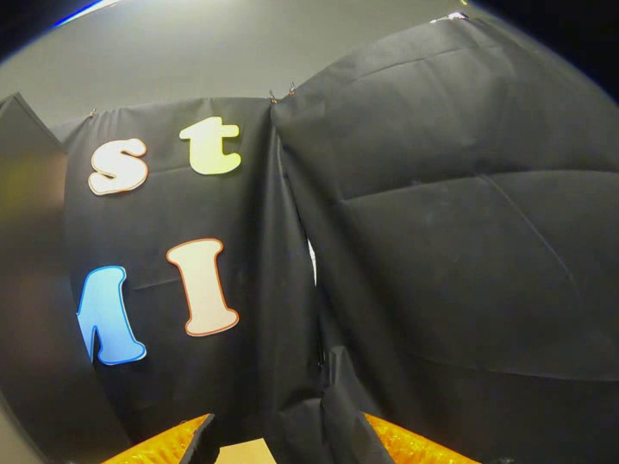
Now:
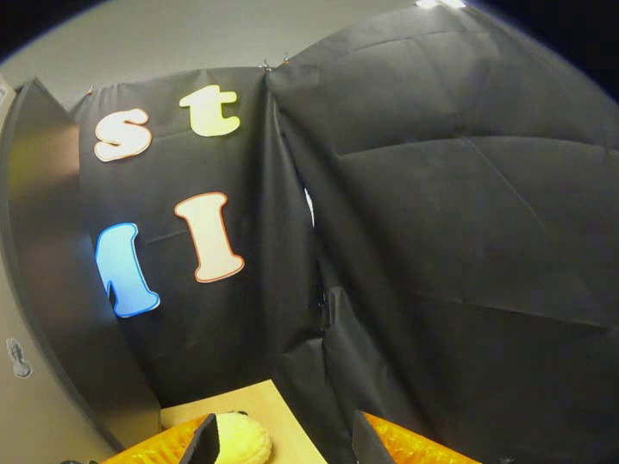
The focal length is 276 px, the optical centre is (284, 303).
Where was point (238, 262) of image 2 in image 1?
[232, 317]
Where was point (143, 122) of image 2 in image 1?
[140, 154]
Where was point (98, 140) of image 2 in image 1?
[93, 170]
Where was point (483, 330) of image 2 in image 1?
[497, 395]
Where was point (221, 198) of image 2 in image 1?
[216, 245]
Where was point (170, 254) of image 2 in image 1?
[159, 303]
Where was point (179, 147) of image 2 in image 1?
[176, 184]
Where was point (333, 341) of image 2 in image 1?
[332, 401]
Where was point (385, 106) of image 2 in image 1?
[394, 142]
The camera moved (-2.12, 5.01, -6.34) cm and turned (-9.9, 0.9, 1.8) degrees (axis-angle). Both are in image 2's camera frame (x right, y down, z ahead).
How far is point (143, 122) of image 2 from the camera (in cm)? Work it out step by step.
Match in image 1: (140, 154)
Lens distortion: too large to triangulate
Depth ≈ 64.5 cm
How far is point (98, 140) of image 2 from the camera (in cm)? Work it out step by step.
Match in image 1: (93, 170)
Lens distortion: too large to triangulate
Depth ≈ 57.5 cm
